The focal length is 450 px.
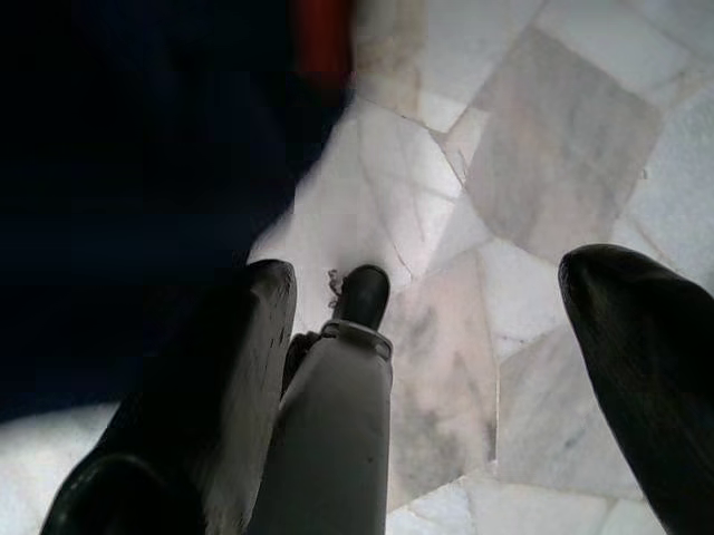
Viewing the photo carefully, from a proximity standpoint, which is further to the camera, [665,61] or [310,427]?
[665,61]

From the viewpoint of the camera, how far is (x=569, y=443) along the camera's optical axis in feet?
2.21

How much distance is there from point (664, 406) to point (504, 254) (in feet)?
1.98

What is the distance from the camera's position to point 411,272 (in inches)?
25.51

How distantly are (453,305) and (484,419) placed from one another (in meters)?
0.18

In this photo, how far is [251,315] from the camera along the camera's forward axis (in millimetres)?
65

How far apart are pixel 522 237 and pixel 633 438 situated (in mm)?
602

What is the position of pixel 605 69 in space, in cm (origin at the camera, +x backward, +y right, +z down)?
(-60.9, 33.8, -26.2)

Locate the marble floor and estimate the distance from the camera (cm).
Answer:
[536, 145], 62.4 cm

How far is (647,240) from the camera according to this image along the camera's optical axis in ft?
2.10

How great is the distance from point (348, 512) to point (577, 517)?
80.3cm

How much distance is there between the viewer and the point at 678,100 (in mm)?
611

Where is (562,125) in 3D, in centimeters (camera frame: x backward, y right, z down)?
(-62.0, 28.5, -18.9)

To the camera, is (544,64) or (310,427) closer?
(310,427)

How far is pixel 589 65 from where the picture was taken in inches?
23.95

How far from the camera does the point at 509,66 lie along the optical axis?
612 millimetres

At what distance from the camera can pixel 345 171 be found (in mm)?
634

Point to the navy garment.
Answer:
[113,168]

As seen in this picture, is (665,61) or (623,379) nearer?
(623,379)
